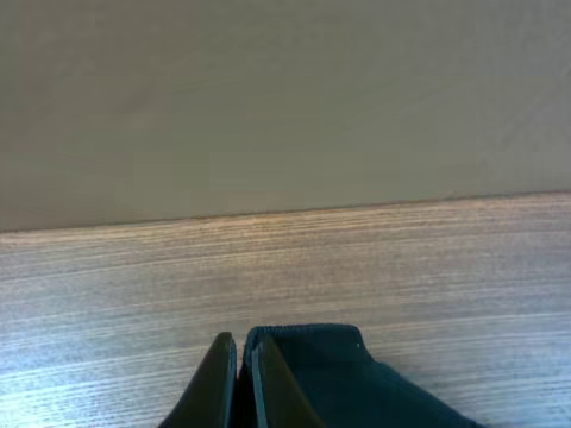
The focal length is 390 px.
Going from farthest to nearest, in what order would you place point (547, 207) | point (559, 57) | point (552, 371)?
point (547, 207) > point (552, 371) > point (559, 57)

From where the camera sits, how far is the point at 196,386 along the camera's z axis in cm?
6.5

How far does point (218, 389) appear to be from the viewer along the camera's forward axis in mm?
65

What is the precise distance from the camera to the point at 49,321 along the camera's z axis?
0.259 m

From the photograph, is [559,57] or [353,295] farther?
[353,295]

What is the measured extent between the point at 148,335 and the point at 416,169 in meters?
0.226

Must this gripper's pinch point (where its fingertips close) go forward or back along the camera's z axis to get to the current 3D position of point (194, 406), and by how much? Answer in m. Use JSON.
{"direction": "back", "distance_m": 0.035}

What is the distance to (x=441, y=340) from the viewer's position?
28.2 centimetres

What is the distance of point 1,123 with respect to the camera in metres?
0.185

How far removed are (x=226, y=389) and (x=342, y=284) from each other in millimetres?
236

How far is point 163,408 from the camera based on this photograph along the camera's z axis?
242 mm

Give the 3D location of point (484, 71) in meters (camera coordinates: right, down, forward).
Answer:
(0.102, -0.073, 0.207)

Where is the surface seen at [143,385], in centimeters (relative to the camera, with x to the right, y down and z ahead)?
(-9.4, 11.4, 24.7)

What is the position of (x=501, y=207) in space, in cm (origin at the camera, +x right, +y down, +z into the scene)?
(18.1, -0.5, 34.1)

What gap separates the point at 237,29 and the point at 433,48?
0.305 ft

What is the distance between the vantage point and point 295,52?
0.176 m

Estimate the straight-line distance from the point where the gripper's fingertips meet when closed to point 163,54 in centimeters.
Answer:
13.2

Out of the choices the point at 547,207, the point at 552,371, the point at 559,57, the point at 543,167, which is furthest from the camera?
the point at 547,207

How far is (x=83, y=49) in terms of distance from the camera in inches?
6.10

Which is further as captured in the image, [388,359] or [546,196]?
[546,196]

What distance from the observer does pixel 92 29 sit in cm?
14.8

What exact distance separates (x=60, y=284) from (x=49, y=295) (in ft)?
0.034

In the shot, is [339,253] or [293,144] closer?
[293,144]

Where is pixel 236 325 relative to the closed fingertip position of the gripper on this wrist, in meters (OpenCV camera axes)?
(-0.025, 0.045, 0.178)

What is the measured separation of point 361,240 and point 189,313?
0.144 metres

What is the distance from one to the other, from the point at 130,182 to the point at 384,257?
0.648ft

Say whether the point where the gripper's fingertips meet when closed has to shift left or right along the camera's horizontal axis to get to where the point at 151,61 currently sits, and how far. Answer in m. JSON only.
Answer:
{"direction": "left", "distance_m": 0.050}
